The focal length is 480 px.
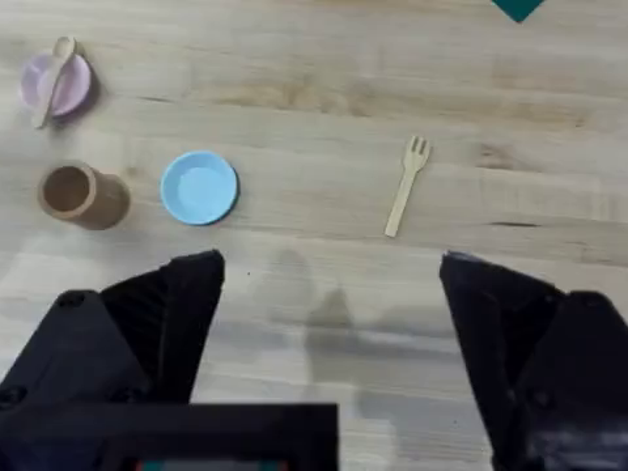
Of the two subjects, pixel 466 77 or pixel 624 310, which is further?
pixel 466 77

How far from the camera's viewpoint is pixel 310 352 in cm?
47.3

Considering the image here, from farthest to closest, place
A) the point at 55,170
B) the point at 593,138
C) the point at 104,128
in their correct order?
the point at 104,128 → the point at 593,138 → the point at 55,170

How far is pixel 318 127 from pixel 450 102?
14.5cm

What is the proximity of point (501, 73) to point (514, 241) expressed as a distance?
185mm

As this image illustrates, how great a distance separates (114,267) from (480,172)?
39.2 cm

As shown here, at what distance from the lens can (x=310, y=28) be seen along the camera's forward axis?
1.745ft

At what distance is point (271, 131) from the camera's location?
51.4 cm

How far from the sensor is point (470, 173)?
0.494 meters

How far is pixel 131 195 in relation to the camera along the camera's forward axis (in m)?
0.510

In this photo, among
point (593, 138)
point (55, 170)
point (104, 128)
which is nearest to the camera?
point (55, 170)

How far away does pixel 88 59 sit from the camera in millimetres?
540

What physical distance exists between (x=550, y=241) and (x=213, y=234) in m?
0.343

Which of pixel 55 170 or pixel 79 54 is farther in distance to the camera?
pixel 79 54

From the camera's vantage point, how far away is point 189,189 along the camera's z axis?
1.652 feet

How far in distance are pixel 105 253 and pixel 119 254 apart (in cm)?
1.5

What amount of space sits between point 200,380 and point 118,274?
138 millimetres

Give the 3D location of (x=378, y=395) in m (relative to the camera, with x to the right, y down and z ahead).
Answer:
(0.063, 0.155, 0.462)

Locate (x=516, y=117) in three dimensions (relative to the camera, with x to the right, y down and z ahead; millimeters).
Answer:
(216, -127, 501)

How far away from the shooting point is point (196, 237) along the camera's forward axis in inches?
19.63

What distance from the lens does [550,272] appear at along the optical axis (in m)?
0.472

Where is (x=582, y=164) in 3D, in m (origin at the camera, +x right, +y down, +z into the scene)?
(0.281, -0.075, 0.489)
